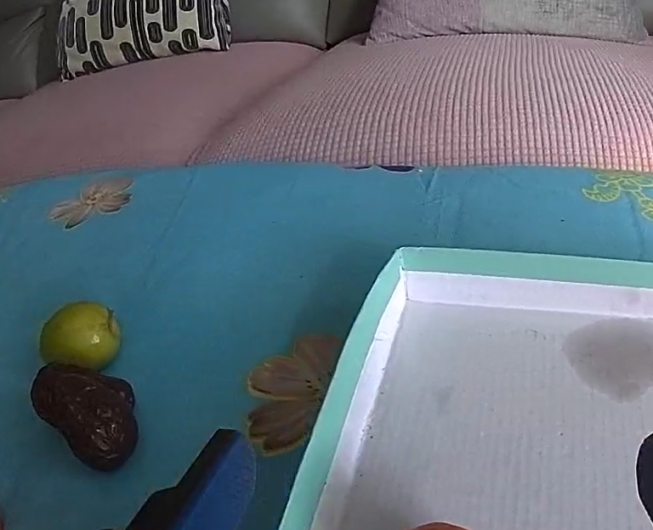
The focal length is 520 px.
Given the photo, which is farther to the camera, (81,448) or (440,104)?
(440,104)

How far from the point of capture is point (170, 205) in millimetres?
390

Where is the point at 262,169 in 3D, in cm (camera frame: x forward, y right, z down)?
(40.5, -5.2, -7.5)

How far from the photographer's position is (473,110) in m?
0.446

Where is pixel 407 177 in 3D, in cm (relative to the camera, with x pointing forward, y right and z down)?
(36.4, 5.6, -6.2)

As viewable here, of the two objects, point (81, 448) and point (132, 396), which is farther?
point (132, 396)

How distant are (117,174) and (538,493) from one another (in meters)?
0.442

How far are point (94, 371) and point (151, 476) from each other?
6.4cm

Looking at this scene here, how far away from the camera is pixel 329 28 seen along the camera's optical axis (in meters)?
0.933

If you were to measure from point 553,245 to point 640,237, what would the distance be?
56mm

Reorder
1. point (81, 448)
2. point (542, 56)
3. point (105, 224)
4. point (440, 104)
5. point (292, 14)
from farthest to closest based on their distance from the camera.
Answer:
point (292, 14) > point (542, 56) > point (440, 104) > point (105, 224) > point (81, 448)

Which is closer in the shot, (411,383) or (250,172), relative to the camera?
(411,383)

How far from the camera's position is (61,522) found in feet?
0.615

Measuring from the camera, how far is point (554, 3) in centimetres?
60.4

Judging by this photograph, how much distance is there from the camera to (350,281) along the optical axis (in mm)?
285

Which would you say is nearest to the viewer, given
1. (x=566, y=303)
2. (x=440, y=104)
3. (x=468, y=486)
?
(x=468, y=486)

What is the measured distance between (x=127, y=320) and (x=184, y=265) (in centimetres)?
5.3

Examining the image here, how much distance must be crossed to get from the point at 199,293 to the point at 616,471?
236 millimetres

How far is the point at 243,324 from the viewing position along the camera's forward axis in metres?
0.273

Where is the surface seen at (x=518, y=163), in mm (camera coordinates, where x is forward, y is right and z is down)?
(386, 148, -82)

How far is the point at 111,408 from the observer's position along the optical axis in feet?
0.677

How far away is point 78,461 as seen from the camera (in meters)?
0.214

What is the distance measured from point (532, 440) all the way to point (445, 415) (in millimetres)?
37
